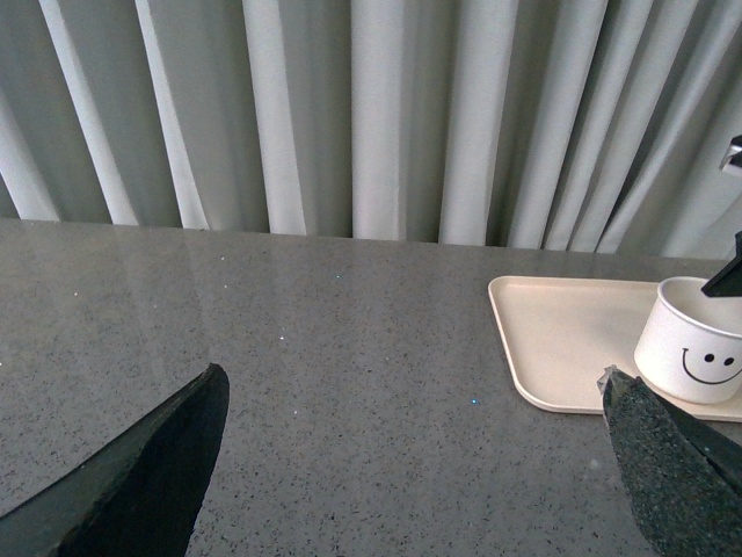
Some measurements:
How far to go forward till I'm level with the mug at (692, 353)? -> roughly 22.3 cm
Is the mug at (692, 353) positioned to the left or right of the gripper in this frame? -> right
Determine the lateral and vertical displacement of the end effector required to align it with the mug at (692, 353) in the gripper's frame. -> right by 26.0 cm, down by 17.0 cm
